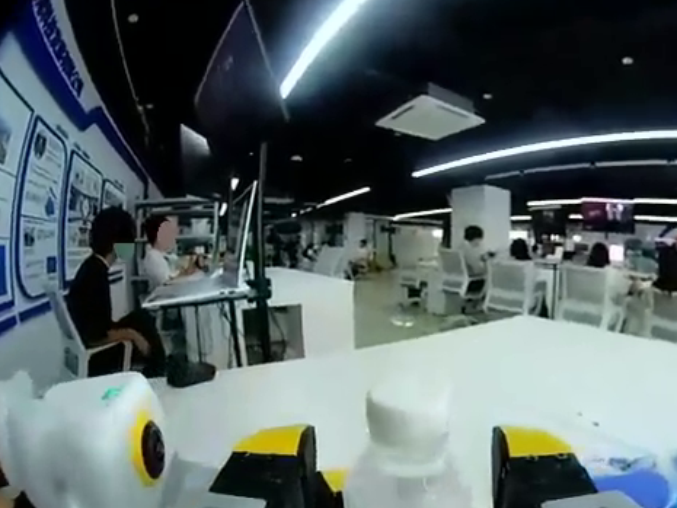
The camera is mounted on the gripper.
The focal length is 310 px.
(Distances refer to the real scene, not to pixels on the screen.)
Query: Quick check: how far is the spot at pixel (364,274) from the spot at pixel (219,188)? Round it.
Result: 445 centimetres
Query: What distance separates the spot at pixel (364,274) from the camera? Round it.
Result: 577 centimetres
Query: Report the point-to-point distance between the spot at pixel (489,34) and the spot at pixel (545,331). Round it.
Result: 272 centimetres
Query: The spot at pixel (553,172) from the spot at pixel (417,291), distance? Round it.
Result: 359 centimetres
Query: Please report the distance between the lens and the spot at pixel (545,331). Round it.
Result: 76 centimetres
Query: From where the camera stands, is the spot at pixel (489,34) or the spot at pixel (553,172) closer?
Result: the spot at pixel (489,34)
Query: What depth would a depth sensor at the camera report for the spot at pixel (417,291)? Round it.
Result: 501 centimetres
